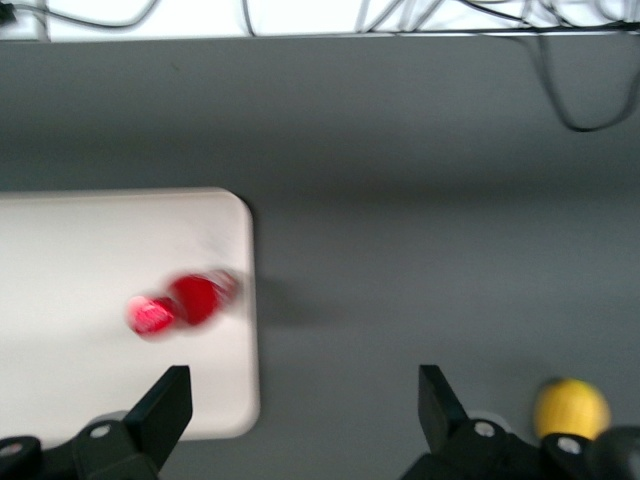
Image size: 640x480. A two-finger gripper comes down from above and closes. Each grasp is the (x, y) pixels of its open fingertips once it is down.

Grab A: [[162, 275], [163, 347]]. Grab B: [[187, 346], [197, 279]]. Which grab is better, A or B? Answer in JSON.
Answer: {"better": "A", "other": "slips"}

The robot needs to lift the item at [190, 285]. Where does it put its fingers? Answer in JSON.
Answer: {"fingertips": [[178, 347], [180, 275]]}

